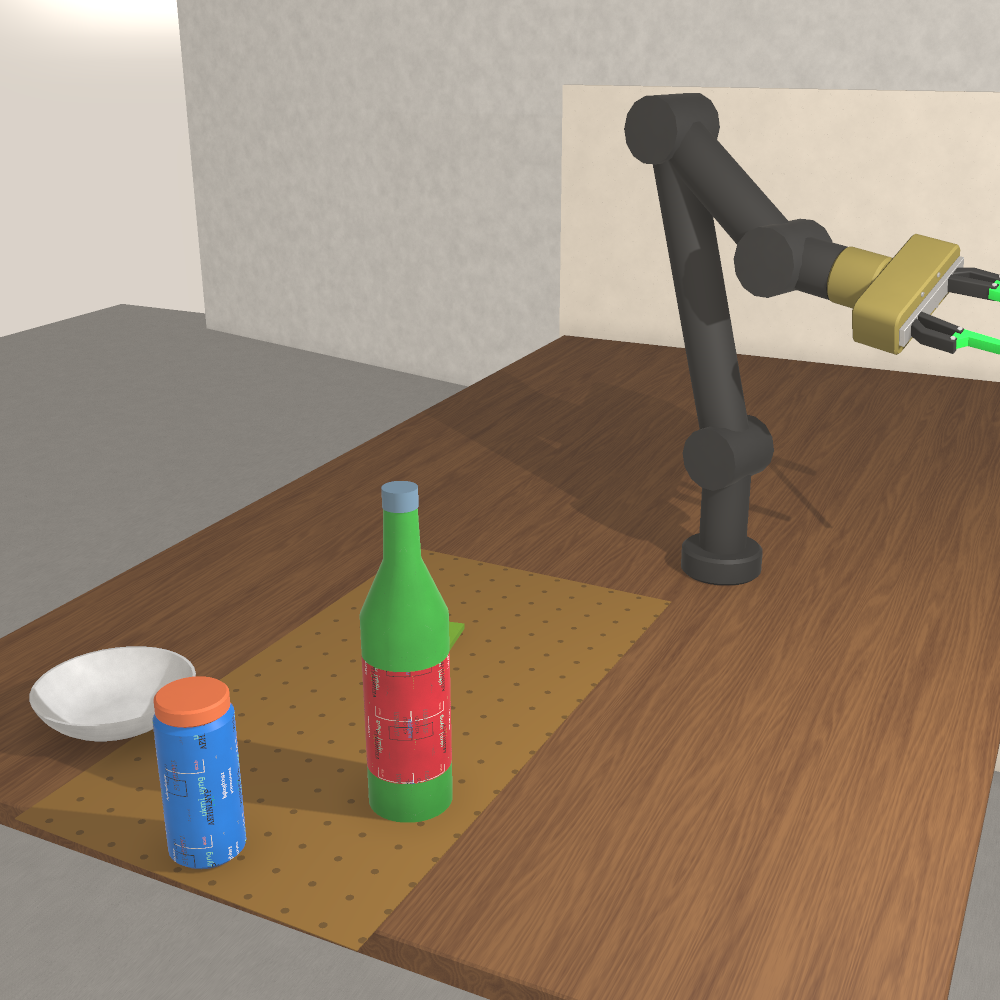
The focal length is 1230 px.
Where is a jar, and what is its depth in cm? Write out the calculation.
Pixel: (199, 772)
Endpoints: (189, 677), (207, 868)
Size in pixels = √((207 - 189)² + (868 - 677)²) = 192 px
Real size ≈ 15.9 cm
Depth = focal length · real size / size in pixels = 1230 · 15.9 / 192 = 101.9 cm
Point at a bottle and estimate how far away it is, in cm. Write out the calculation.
Pixel: (406, 673)
Endpoints: (400, 481), (409, 822)
Size in pixels = √((409 - 400)² + (822 - 481)²) = 341 px
Real size ≈ 30.6 cm
Depth = focal length · real size / size in pixels = 1230 · 30.6 / 341 = 110.4 cm
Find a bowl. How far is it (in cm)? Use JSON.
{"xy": [107, 691], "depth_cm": 128.4}
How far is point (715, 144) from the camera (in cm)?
141.7
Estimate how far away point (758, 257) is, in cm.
135.8
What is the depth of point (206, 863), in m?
1.02
